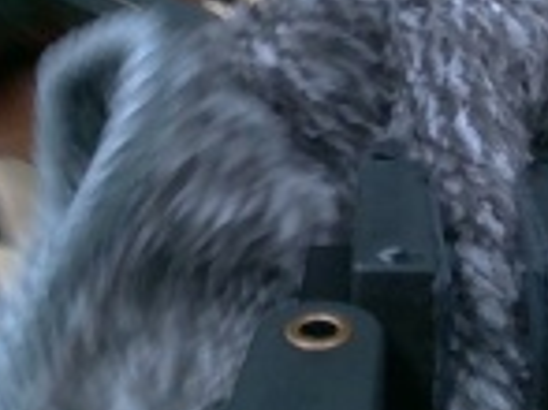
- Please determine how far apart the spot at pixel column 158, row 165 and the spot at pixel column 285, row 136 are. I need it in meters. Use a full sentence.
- The distance from the spot at pixel column 158, row 165 to the spot at pixel column 285, row 136 is 0.015 meters.
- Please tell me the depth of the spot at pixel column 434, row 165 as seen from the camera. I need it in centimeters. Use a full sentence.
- The z-distance from the camera to the spot at pixel column 434, row 165 is 8.8 centimeters.
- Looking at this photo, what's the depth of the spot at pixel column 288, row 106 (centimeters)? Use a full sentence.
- From where the picture was taken, the spot at pixel column 288, row 106 is about 9.8 centimeters away.
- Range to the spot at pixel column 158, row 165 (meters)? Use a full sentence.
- The spot at pixel column 158, row 165 appears at a camera distance of 0.093 meters.
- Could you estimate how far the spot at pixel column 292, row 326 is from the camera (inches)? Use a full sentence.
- In camera coordinates, the spot at pixel column 292, row 326 has a depth of 2.8 inches.
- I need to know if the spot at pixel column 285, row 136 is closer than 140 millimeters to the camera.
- yep
